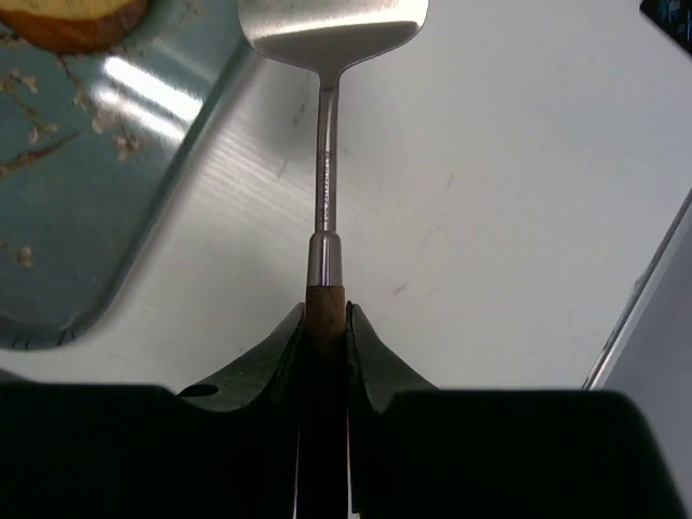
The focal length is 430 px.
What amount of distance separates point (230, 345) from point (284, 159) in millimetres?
118

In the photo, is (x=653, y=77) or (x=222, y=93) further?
(x=653, y=77)

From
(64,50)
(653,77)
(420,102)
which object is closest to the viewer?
(64,50)

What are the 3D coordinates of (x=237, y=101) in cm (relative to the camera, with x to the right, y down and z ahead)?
(-6.3, -9.5, 24.3)

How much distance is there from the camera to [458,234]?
28.3cm

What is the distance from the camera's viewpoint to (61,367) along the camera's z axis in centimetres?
24.0

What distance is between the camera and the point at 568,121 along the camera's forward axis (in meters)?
0.290

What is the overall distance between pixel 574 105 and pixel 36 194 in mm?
339

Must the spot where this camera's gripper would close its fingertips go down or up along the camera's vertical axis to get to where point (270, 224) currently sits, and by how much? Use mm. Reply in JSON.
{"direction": "up", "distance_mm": 42}

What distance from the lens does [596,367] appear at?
1.053 ft

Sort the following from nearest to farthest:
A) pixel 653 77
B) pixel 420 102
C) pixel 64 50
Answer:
pixel 64 50
pixel 420 102
pixel 653 77

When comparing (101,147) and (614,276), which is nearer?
(101,147)

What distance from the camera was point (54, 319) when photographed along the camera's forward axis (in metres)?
0.233

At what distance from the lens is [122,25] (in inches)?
8.42

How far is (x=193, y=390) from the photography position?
7.4 centimetres

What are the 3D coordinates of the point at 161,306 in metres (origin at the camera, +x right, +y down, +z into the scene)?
(-0.109, 0.024, 0.248)

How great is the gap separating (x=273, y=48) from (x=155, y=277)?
0.165 m

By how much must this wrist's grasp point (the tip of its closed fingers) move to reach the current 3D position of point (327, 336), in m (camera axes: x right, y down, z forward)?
(0.001, 0.001, -0.041)

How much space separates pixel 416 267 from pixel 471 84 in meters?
0.124

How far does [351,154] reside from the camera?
10.31 inches

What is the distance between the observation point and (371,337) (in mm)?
110

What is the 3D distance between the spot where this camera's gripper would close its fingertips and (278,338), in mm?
42

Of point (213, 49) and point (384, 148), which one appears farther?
point (384, 148)

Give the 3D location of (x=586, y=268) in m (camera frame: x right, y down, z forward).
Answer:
(0.175, 0.002, 0.307)

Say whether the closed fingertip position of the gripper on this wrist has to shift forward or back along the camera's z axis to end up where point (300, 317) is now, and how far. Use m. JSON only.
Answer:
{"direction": "back", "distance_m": 0.022}

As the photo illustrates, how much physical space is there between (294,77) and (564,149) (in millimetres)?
190

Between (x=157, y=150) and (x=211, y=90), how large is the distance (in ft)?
0.149
